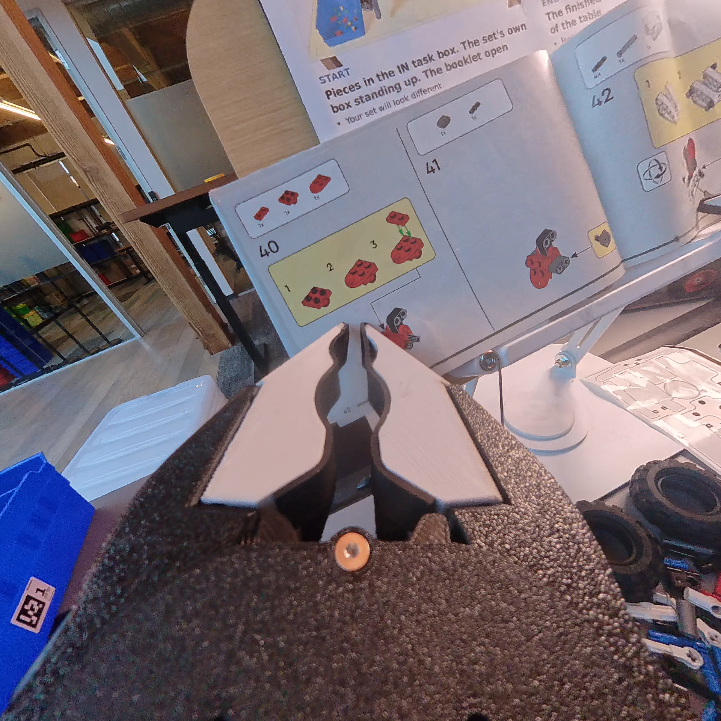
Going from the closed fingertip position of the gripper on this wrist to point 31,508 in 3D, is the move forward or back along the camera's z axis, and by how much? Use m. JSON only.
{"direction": "forward", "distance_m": 0.162}

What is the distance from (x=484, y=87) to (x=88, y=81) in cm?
378.3

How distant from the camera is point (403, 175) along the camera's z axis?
15.0cm

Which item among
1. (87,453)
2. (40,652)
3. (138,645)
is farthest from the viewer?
(87,453)

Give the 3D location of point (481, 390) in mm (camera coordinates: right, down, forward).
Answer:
(143, 36, 356)

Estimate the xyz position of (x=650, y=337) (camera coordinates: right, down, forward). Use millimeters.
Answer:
(334, -26, 349)

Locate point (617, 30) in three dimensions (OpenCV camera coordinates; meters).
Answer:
(0.131, -0.169, 0.155)

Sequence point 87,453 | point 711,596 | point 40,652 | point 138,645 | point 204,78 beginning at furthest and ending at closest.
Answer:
point 87,453
point 40,652
point 711,596
point 204,78
point 138,645

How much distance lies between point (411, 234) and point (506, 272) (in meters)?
0.055

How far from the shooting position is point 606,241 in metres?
0.167

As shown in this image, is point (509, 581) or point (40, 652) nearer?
point (509, 581)

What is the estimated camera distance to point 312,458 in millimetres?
73

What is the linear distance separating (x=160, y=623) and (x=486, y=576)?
0.050 meters

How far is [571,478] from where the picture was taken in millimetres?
254

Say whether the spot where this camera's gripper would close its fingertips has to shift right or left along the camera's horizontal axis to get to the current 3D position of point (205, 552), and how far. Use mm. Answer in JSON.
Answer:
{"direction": "left", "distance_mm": 28}

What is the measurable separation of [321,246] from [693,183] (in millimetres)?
210

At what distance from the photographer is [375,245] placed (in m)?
0.153

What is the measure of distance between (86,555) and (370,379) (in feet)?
1.467

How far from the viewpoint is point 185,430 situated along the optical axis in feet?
3.024

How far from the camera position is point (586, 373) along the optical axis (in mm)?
332

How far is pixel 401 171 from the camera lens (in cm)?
15.0

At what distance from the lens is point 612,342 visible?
36.1 centimetres

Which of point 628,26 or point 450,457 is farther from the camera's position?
point 628,26

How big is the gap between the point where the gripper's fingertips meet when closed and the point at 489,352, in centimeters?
6.8

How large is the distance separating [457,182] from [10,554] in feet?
1.554

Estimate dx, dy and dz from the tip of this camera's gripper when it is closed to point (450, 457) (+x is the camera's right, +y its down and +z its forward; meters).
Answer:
(0.022, 0.038, -0.079)

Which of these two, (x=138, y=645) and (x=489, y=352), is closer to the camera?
(x=138, y=645)
